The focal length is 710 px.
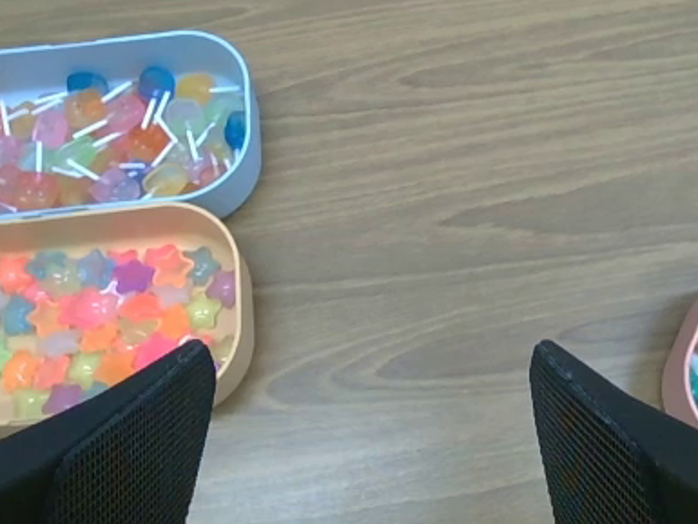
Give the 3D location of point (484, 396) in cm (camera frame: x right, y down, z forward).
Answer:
(6.9, 6.8, 35.6)

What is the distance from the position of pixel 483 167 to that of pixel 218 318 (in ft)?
0.55

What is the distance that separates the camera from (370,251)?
0.39m

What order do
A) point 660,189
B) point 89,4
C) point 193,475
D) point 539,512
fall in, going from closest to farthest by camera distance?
point 193,475, point 539,512, point 660,189, point 89,4

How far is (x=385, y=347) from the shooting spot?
370 millimetres

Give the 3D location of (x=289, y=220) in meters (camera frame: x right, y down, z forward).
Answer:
(-0.033, -0.023, 0.399)

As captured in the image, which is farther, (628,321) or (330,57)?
(330,57)

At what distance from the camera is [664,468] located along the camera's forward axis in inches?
3.13

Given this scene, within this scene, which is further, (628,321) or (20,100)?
(20,100)

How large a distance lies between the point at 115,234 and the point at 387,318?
0.15 meters

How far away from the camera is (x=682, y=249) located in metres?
0.37

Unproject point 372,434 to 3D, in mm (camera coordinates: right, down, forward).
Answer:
(12, 86, 355)

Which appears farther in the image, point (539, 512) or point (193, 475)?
point (539, 512)

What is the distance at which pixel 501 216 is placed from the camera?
0.39 meters

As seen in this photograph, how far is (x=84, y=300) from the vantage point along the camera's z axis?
37.7 cm

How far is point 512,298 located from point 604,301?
0.05 m

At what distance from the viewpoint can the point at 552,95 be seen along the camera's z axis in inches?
16.23

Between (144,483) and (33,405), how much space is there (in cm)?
28.3

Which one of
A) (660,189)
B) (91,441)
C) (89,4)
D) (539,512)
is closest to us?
(91,441)

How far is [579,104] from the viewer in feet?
1.34

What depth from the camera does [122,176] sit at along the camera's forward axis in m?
0.39

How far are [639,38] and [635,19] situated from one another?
15 millimetres

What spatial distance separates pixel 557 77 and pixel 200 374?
1.113 ft
